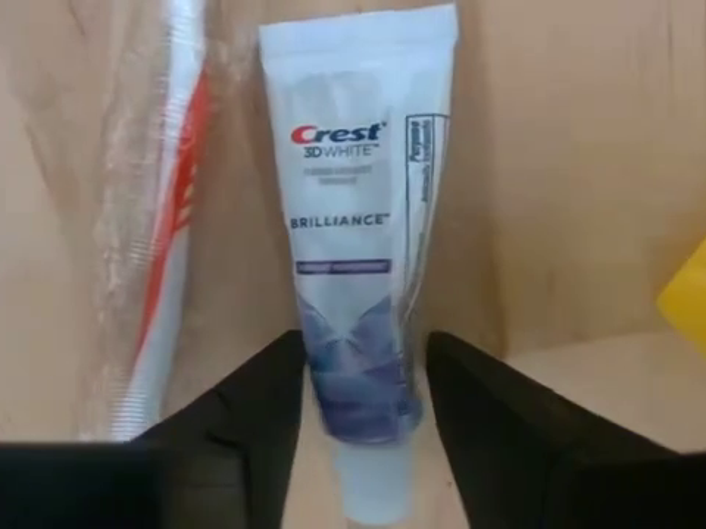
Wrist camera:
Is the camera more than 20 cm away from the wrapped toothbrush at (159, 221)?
no
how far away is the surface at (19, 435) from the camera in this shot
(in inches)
about 4.4 in
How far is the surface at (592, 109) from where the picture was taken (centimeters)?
about 9.4 cm
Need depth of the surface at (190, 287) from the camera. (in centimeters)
about 10.2 cm
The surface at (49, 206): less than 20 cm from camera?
yes
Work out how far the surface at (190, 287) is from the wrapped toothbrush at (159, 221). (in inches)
about 0.6 in
